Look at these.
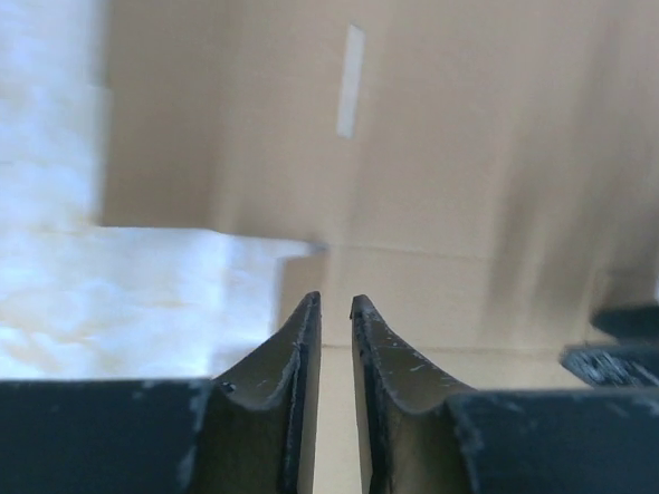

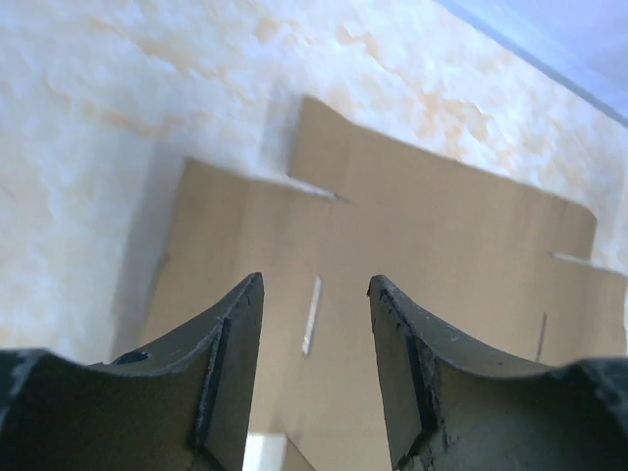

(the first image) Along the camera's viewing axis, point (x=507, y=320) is 289 millimetres out.
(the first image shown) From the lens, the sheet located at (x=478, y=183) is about 268 millimetres away.
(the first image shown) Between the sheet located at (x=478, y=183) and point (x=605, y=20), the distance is 135 millimetres.
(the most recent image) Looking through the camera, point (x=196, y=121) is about 250 millimetres away.
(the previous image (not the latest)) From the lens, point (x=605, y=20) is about 273 millimetres away.
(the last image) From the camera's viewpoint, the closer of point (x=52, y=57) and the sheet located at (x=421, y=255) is point (x=52, y=57).
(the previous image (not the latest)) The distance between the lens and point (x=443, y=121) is 256 millimetres.
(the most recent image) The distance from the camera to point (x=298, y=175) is 279 millimetres.
